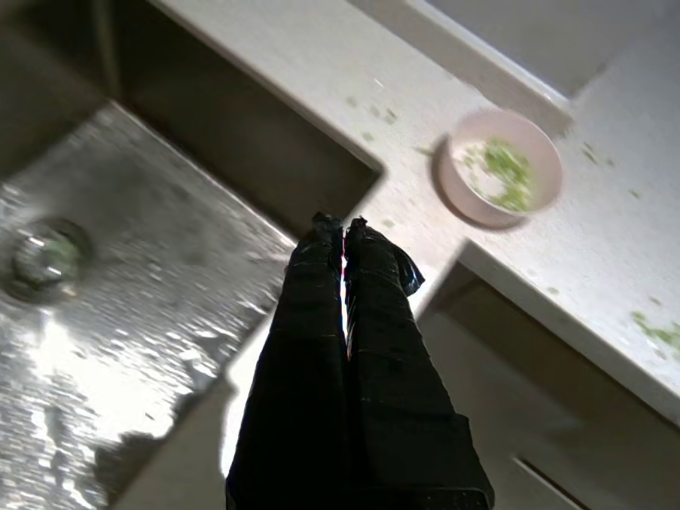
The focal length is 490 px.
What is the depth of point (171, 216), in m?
0.658
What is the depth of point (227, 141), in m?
0.607
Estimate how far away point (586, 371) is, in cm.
52.0
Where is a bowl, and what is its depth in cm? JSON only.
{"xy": [492, 125], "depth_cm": 50.5}
